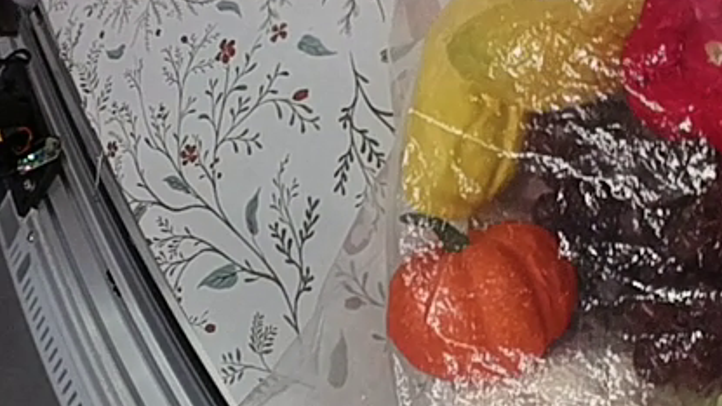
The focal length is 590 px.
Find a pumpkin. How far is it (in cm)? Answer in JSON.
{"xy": [477, 305], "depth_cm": 21.0}
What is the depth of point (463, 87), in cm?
23.7
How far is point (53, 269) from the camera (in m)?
0.450
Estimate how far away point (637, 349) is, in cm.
19.8
